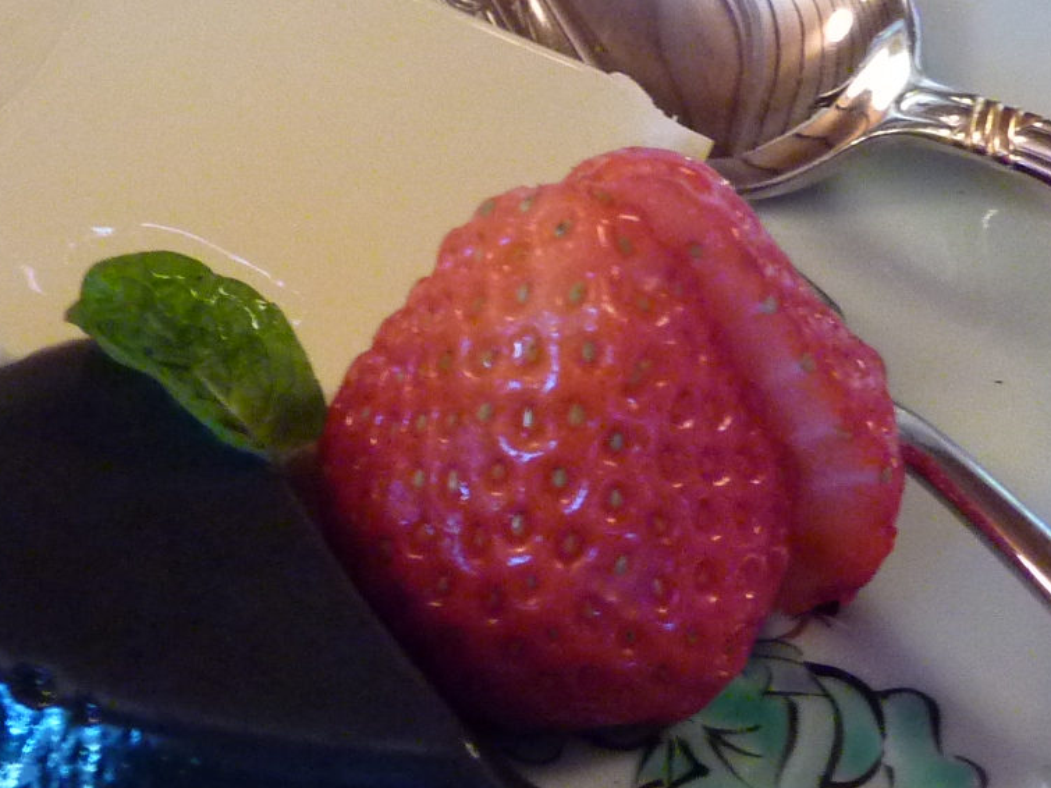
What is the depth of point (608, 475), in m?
0.140
